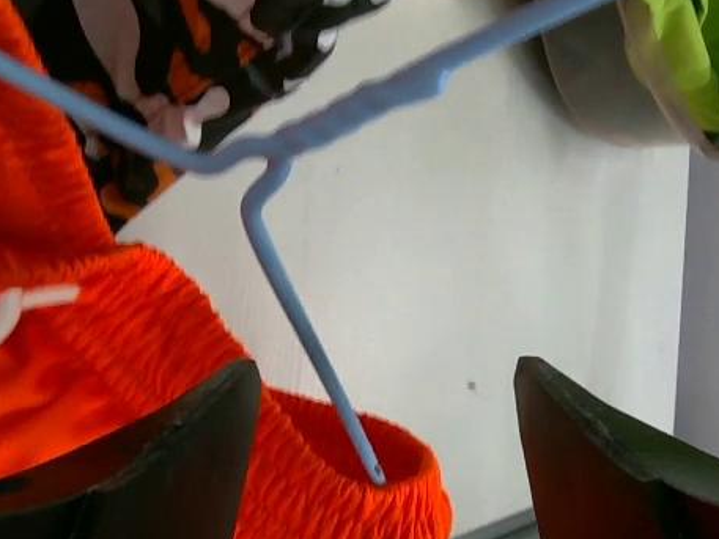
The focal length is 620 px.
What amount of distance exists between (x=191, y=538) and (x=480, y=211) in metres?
0.351

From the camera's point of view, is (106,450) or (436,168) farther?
(436,168)

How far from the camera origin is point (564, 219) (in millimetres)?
509

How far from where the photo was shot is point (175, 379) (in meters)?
0.196

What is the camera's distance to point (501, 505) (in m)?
0.450

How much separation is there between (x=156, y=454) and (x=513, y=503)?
0.431 m

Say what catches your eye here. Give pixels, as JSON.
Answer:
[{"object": "blue wire hanger", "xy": [334, 120]}]

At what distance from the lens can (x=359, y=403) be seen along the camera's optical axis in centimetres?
34.4

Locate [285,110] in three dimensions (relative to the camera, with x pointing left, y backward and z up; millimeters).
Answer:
(36, -304, 77)

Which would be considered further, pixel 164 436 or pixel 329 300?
pixel 329 300

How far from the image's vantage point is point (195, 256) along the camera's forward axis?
0.272 meters

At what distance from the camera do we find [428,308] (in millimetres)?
384

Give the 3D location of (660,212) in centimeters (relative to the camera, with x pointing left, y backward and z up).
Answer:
(-33.2, -66.8, 6.3)

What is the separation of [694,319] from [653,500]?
2.706 feet

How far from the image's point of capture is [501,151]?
0.438 metres

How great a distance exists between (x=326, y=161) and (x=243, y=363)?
0.658ft

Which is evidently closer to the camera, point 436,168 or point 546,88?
point 436,168

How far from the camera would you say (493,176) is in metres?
0.432
